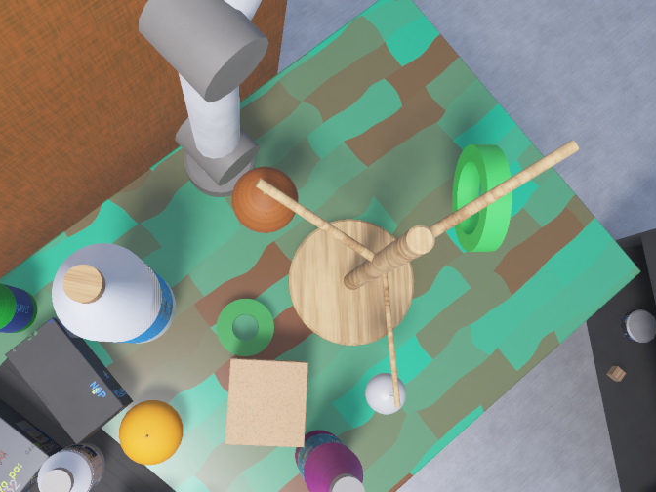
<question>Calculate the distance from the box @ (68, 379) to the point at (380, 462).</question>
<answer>38.3 centimetres</answer>
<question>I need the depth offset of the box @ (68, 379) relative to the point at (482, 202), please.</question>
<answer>19.2 centimetres</answer>
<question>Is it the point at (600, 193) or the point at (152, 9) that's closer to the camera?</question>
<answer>the point at (152, 9)</answer>
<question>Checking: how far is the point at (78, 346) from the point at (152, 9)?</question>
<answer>43.0 centimetres</answer>
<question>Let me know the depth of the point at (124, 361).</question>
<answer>82.7 centimetres</answer>
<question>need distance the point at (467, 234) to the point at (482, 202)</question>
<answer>17.0 centimetres</answer>
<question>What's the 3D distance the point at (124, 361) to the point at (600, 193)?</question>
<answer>146.8 centimetres</answer>
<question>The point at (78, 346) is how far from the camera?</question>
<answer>77.0 centimetres</answer>
